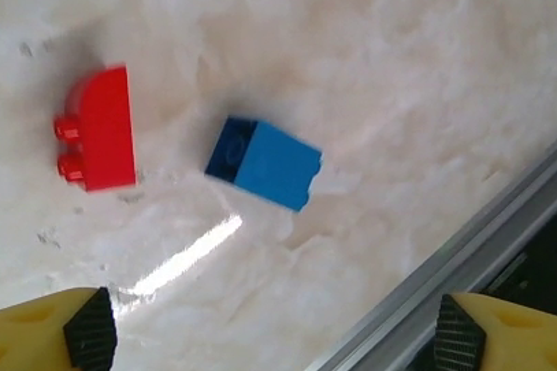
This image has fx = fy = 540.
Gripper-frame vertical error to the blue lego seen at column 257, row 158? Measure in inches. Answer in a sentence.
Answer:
For the arm to point straight at the blue lego seen at column 257, row 158, its up/down shift in the tool frame is 1.9 inches down.
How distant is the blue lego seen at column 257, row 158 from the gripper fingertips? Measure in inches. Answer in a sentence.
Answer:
The straight-line distance between the gripper tips and the blue lego seen at column 257, row 158 is 5.7 inches.
